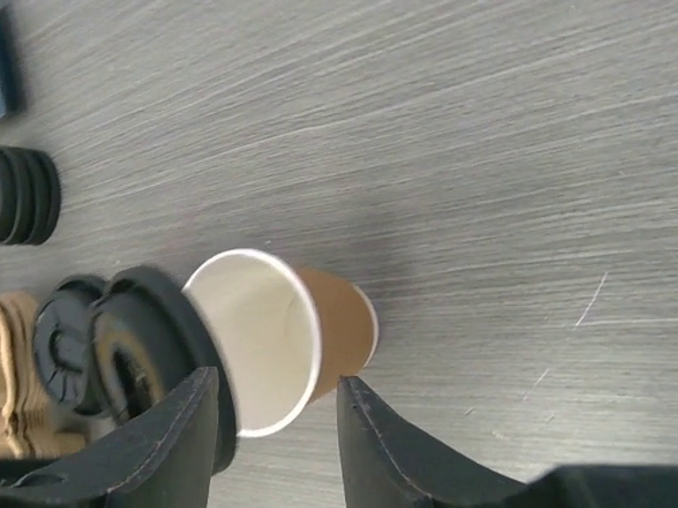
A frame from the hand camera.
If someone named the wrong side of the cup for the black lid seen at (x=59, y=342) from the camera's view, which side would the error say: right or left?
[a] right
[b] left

a

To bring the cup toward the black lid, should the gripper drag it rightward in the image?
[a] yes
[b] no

b

